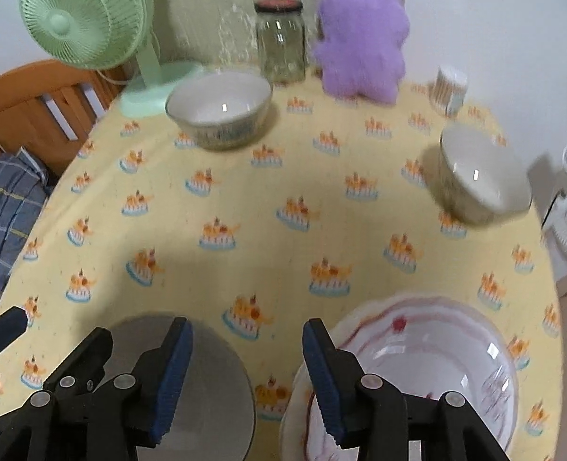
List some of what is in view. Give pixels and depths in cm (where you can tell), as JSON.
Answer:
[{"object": "green fan", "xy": [88, 31], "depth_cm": 23.5}, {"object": "glass jar", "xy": [281, 41]}, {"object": "purple plush toy", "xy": [360, 41], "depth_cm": 34.4}, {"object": "patterned bowl", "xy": [220, 117]}]

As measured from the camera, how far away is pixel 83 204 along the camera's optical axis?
316 millimetres

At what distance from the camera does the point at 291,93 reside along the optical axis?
1.396 ft

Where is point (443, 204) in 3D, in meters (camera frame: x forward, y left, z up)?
(0.314, -0.195, 0.034)

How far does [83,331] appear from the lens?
0.758 ft

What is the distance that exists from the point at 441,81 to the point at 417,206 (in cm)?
25.5

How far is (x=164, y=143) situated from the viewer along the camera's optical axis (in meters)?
0.37

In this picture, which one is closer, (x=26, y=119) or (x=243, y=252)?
(x=243, y=252)

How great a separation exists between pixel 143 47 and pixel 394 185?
424 millimetres

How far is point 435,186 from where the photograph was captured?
328 mm

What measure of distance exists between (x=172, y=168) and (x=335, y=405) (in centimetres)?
33.8

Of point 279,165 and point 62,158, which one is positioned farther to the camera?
point 62,158

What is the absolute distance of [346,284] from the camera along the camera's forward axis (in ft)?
0.86

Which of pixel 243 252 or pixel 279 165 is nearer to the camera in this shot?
pixel 243 252

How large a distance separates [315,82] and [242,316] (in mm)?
395

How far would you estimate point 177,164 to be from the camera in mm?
346

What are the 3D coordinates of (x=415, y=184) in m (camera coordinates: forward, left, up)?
(0.328, -0.162, 0.057)

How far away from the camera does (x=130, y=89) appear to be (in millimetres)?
435
